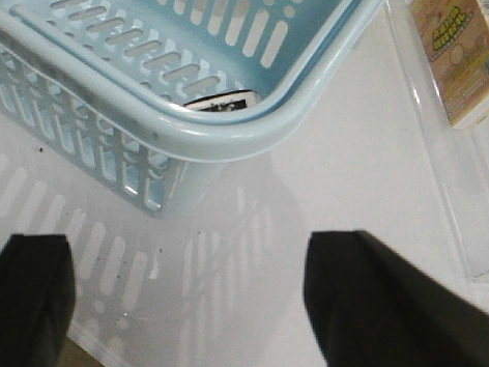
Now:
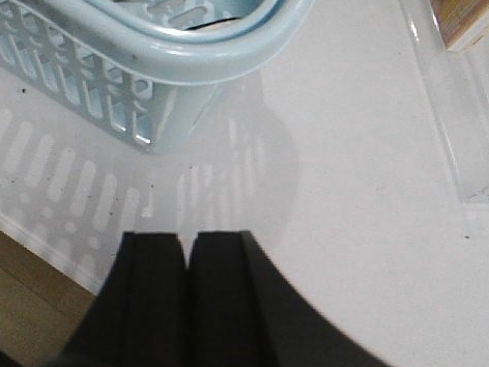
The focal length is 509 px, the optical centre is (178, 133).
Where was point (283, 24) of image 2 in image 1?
[296, 109]
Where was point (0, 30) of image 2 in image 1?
[24, 94]
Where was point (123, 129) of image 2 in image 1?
[135, 192]
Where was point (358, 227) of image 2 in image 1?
hidden
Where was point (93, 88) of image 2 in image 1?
[108, 152]
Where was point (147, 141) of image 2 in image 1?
[158, 206]
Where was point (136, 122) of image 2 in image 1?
[148, 188]
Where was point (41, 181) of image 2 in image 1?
hidden
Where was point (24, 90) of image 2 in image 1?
[41, 150]
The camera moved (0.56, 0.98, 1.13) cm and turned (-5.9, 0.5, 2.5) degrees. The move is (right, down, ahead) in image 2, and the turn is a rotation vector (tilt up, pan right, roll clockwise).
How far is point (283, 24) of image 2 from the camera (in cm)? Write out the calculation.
Match in image 1: (296, 109)
Lens distortion: small
Corrected for the turn = (296, 109) rotated by (5.9, -0.5, -2.5) degrees = (290, 51)
Shift in y = 51 - 24 = 27 px
Pixels from centre = 51 - 133 = -82 px
Depth = (focal length * move down - pixels from centre * move ahead) / shift = (509 * 0.98 - (-82) * 1.13) / 27 = (498.82 - (-92.66)) / 27 = 591.48 / 27 = 21.9 cm
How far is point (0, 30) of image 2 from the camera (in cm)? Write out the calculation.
Match in image 1: (24, 94)
Lens distortion: small
Corrected for the turn = (24, 94) rotated by (5.9, -0.5, -2.5) degrees = (14, 48)
Shift in y = 48 - 30 = 18 px
Pixels from centre = 48 - 133 = -85 px
Depth = (focal length * move down - pixels from centre * move ahead) / shift = (509 * 0.98 - (-85) * 1.13) / 18 = (498.82 - (-96.05)) / 18 = 594.87 / 18 = 33.0 cm
